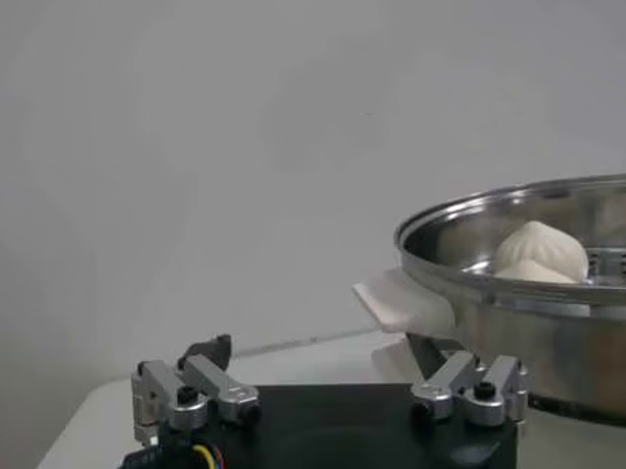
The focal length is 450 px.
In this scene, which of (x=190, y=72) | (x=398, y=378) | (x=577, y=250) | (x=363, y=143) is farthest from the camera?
(x=363, y=143)

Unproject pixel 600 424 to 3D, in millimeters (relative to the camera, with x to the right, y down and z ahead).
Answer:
(145, 96, 227)

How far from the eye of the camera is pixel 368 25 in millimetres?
610

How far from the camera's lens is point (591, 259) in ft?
1.438

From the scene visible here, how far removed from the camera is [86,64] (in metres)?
0.581

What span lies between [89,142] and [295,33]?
0.317 meters

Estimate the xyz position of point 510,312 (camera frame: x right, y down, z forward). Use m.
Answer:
(0.105, 0.042, 0.242)

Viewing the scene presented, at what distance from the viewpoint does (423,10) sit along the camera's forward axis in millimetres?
613

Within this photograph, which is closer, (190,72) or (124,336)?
(190,72)

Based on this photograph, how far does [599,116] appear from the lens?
67.4 centimetres

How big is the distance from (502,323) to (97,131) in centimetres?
56.6

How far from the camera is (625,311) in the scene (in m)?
0.210

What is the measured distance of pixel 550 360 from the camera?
0.235 m

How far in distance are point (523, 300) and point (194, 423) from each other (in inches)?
6.80

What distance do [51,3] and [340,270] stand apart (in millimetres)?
531

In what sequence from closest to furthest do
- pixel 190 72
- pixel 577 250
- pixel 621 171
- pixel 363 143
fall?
pixel 577 250, pixel 190 72, pixel 363 143, pixel 621 171

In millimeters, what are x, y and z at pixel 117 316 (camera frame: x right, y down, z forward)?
(-295, 124, 664)

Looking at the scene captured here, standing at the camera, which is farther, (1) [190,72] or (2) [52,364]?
(2) [52,364]

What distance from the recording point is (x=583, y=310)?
219 millimetres

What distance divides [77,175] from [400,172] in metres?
0.459

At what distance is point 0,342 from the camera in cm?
65.4

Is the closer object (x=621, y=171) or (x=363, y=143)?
(x=363, y=143)

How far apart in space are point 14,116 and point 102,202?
6.23 inches
